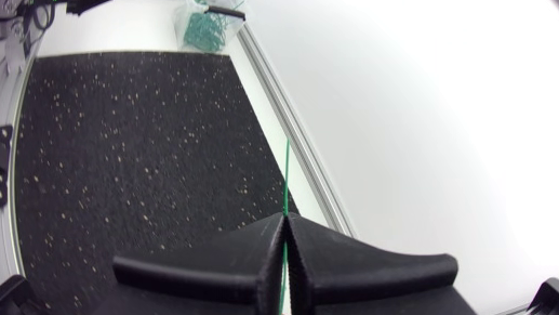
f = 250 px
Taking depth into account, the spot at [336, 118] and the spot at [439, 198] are 31 centimetres apart.
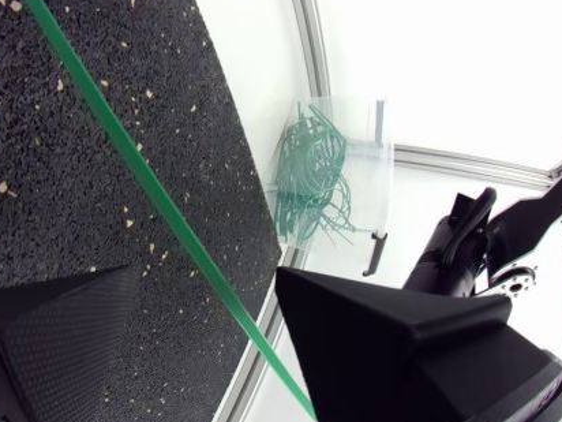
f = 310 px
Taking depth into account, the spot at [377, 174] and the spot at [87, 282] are 37 centimetres apart.
